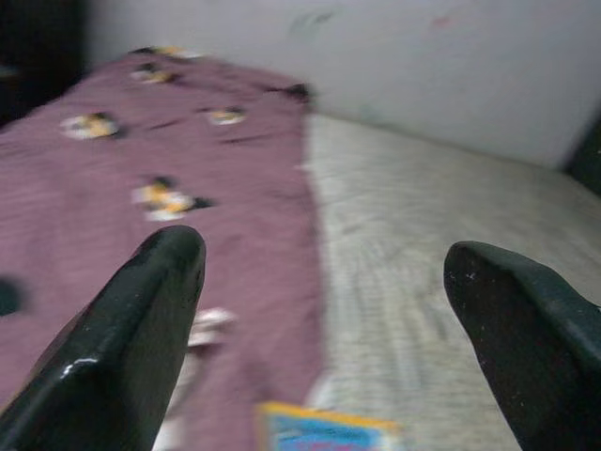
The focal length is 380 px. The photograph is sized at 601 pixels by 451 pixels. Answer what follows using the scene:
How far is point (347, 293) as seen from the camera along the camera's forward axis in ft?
1.97

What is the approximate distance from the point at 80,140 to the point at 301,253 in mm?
518

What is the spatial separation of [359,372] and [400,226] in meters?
0.41

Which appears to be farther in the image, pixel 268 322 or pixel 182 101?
pixel 182 101

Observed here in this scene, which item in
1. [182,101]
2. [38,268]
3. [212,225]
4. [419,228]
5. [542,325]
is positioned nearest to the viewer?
[542,325]

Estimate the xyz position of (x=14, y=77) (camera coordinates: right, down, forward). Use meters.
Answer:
(-0.752, -0.381, 0.981)

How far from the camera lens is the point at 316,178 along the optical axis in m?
0.92

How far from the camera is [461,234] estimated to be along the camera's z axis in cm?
86.3

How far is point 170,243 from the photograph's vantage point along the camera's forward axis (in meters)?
0.09

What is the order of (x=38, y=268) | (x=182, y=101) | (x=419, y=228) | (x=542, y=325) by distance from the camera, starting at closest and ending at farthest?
1. (x=542, y=325)
2. (x=38, y=268)
3. (x=419, y=228)
4. (x=182, y=101)

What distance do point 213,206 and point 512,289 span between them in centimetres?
63.7

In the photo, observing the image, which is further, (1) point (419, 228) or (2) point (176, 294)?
(1) point (419, 228)

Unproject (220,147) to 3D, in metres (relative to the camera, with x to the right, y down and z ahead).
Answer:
(-0.192, -0.175, 0.872)

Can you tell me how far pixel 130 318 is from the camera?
0.06 metres

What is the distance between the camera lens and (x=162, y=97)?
102.6 cm

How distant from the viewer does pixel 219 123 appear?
3.205ft

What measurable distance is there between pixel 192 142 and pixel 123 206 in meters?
0.30

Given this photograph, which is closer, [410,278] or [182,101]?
[410,278]

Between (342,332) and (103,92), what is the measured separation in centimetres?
85.8

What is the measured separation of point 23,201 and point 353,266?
20.75 inches

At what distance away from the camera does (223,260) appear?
22.04 inches

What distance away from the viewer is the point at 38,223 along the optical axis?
534 millimetres

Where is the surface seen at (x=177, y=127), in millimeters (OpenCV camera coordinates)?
(-302, -231, 902)
